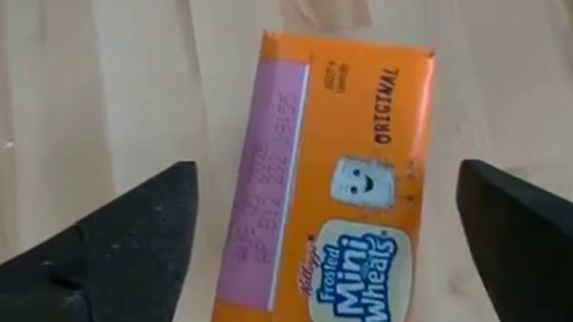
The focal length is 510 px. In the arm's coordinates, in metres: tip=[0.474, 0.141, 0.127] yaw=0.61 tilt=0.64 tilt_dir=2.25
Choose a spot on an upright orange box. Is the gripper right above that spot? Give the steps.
Upright orange box: pixel (327, 206)
Spot straight below the gripper: (342, 190)
Offset right in the image ≈ -0.004 m
Offset up in the image ≈ -0.004 m
Image right, in the arm's axes = (cos(yaw), sin(yaw)) = (cos(0.61), sin(0.61)) = (0.820, 0.573)
Image up, in the arm's axes = (-sin(yaw), cos(yaw)) = (-0.573, 0.820)
Move = offset right × image right + offset up × image up = -0.004 × (0.820, 0.573) + (-0.004) × (-0.573, 0.820) = (-0.001, -0.006) m
New position = tip + move = (0.474, 0.141) + (-0.001, -0.006) = (0.473, 0.135) m
Distance to move = √((-0.001)² + (-0.006)²) = 0.006 m
Lined up (within 0.02 m)? 0.006 < 0.02, so yes
